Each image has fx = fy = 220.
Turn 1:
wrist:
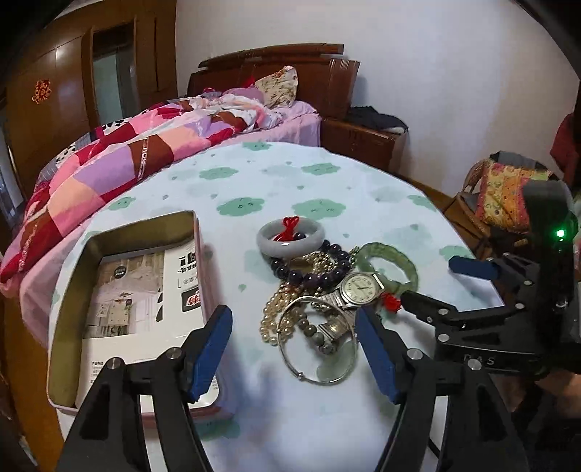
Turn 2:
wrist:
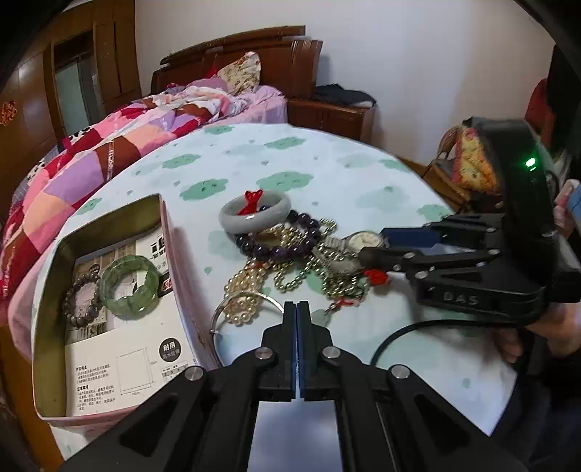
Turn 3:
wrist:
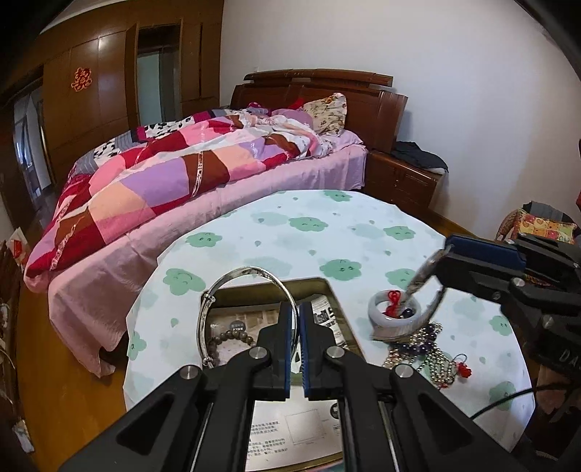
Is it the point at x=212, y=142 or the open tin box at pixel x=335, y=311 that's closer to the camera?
open tin box at pixel x=335, y=311
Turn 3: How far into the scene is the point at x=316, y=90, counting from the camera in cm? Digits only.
154.7
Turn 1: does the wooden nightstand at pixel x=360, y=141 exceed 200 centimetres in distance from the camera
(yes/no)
No
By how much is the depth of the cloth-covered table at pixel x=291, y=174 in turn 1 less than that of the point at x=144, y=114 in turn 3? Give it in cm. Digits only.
213.9
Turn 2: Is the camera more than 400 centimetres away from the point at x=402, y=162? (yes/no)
No
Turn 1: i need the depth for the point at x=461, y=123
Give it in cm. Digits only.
104.0
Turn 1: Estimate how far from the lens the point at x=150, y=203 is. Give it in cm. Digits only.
30.6
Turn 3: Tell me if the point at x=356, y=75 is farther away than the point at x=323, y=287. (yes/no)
Yes
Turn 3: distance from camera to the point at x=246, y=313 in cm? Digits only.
26.2
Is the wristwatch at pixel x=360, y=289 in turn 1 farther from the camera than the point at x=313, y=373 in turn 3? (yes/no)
Yes
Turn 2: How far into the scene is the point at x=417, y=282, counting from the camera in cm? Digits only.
11.1
